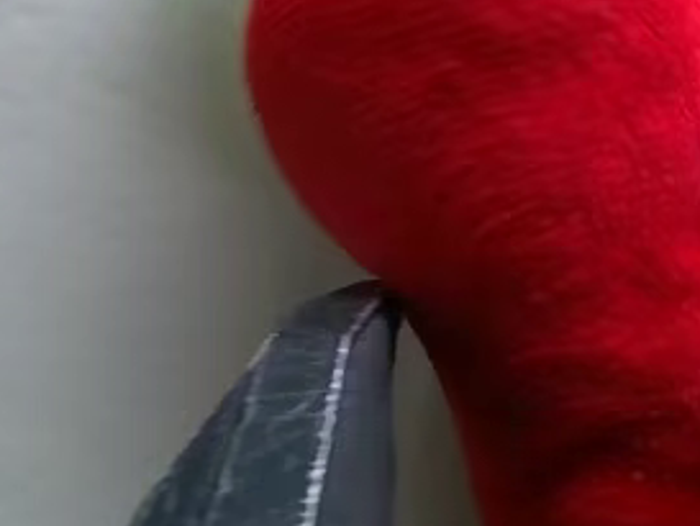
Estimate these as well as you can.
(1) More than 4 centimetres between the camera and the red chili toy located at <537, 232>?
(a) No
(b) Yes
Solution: (b) Yes
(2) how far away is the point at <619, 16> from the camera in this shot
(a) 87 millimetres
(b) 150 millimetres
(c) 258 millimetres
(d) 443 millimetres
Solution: (a) 87 millimetres
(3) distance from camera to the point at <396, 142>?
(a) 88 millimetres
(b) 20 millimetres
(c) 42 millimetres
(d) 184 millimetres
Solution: (a) 88 millimetres
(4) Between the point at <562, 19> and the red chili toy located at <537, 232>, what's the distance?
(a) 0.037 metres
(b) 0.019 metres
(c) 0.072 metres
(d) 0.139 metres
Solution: (b) 0.019 metres
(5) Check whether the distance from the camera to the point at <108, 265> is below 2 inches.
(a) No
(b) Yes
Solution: (a) No
